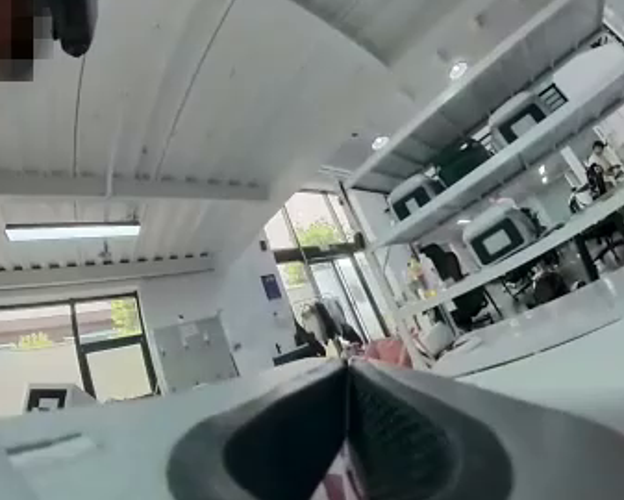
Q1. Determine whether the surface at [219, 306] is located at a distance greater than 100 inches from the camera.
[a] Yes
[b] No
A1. [a] Yes

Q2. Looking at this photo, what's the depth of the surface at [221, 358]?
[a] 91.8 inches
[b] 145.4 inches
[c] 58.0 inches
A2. [b] 145.4 inches

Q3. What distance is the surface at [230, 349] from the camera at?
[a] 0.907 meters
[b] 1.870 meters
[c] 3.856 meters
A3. [c] 3.856 meters

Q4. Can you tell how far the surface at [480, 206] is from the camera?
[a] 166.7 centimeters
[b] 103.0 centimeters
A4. [a] 166.7 centimeters

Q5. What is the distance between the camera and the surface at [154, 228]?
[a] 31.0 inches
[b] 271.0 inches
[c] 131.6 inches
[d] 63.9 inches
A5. [c] 131.6 inches

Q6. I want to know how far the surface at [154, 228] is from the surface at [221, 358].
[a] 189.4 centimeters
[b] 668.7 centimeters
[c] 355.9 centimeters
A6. [a] 189.4 centimeters

